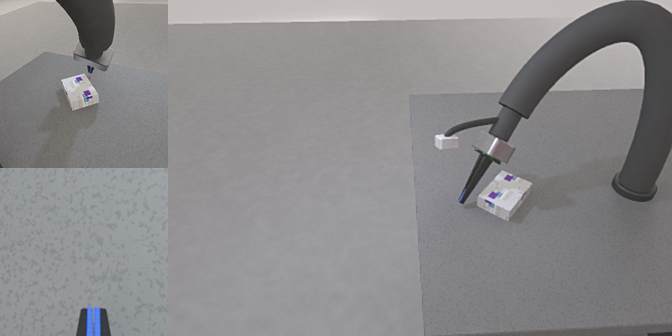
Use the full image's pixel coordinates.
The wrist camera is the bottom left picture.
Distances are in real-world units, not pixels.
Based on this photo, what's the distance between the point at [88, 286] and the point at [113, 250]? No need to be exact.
2 centimeters
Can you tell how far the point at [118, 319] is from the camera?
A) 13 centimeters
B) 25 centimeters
A) 13 centimeters
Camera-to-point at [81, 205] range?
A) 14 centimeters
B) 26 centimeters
A) 14 centimeters
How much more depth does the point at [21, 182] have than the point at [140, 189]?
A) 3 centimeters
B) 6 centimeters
A) 3 centimeters
